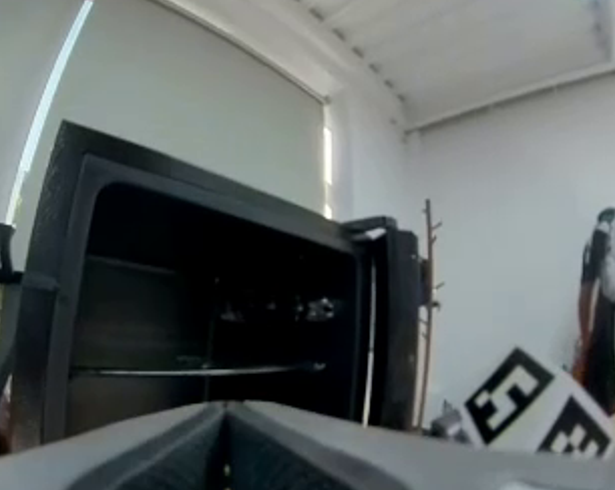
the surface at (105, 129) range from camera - 1038 mm.
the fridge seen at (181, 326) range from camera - 499 mm.
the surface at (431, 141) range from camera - 2823 mm.
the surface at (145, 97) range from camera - 1190 mm.
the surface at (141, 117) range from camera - 1167 mm.
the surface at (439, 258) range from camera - 2620 mm.
